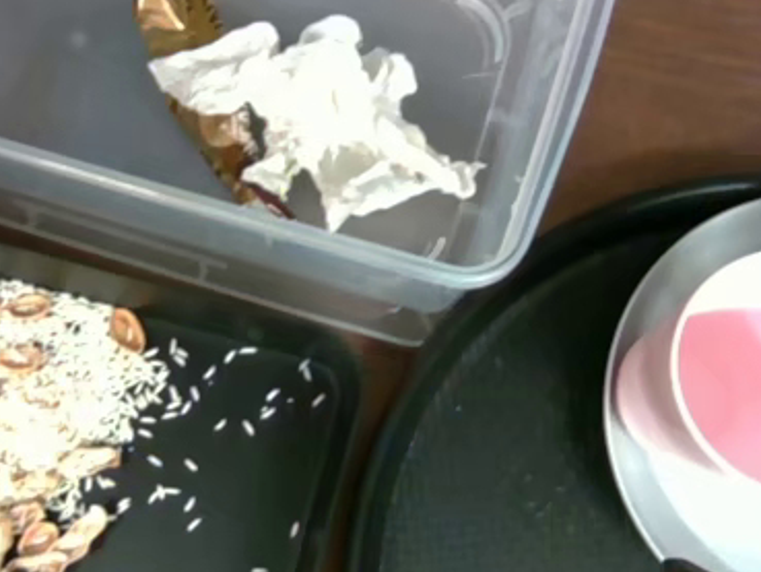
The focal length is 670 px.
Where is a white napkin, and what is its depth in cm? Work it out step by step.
Location: (322, 91)
Opposite edges: (253, 182), (391, 54)
Span in pixels = sqrt((391 - 253)^2 + (182 - 54)^2) = 188 px
True span ≈ 7.9 cm
Distance = focal length * true span / span in pixels = 670 * 7.9 / 188 = 28.2 cm
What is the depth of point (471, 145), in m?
0.310
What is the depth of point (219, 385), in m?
0.298
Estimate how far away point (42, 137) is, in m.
0.318
